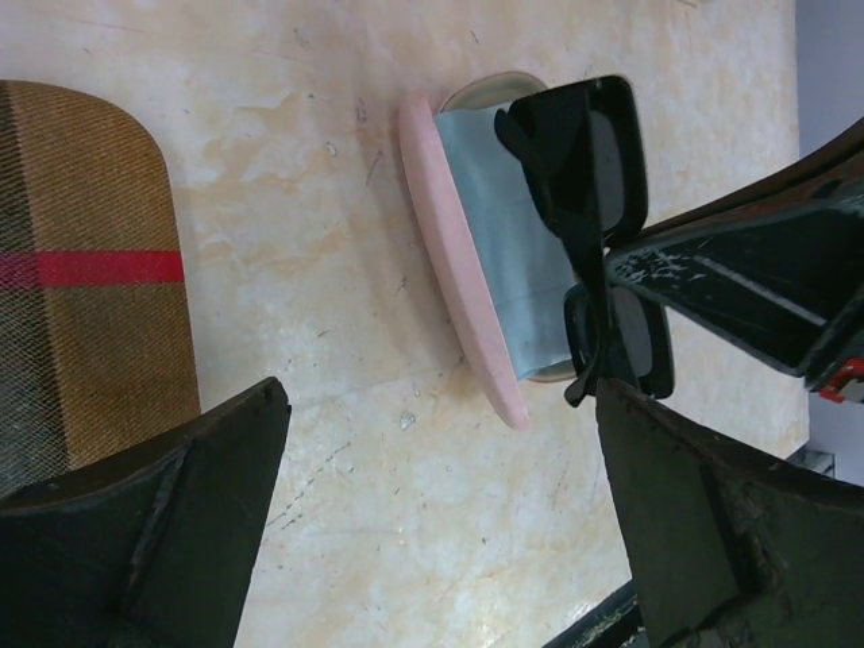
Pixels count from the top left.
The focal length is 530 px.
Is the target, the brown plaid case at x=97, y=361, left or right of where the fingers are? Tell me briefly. Confirmed: left.
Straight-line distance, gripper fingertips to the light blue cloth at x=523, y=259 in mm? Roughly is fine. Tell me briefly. It measures 143 mm.
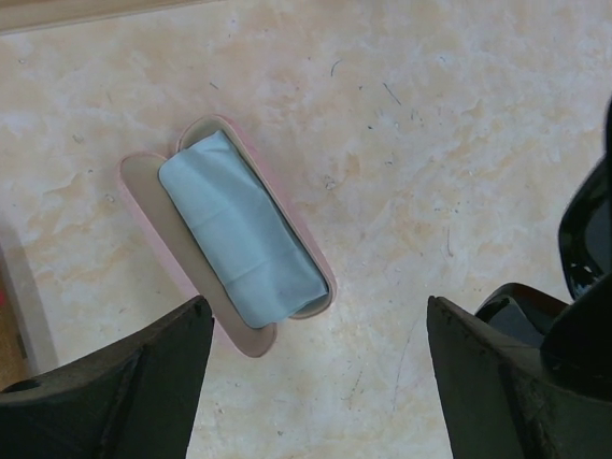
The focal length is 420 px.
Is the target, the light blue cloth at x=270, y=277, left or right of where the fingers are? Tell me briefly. Confirmed: left.
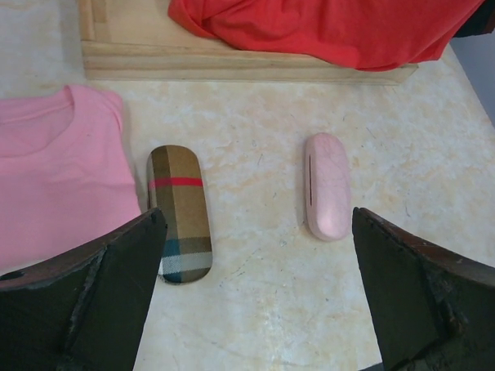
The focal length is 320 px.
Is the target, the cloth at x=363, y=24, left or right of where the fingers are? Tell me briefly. Confirmed: right.
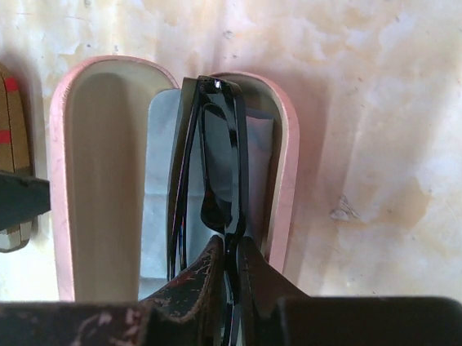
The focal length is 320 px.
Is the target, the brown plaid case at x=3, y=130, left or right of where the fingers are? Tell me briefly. Confirmed: left.
